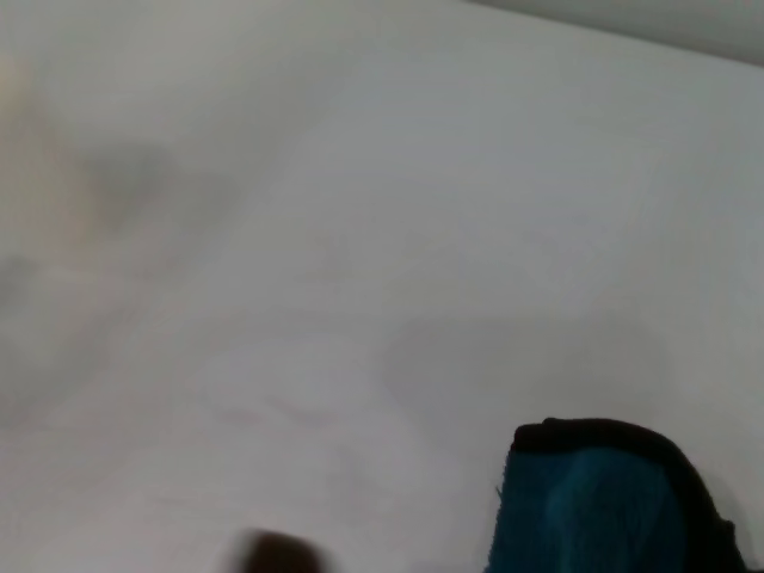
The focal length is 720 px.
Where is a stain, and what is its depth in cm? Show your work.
Pixel: (301, 413)
Edge pixels: (264, 404), (330, 424)
Span in the image = √((330 - 264)² + (424 - 404)²) = 69 px
True span ≈ 3.7 cm
Depth = focal length × true span / span in the image = 720 × 3.7 / 69 = 38.6 cm
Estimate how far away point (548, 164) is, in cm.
43.0
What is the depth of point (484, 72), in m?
0.474
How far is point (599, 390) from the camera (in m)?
0.356
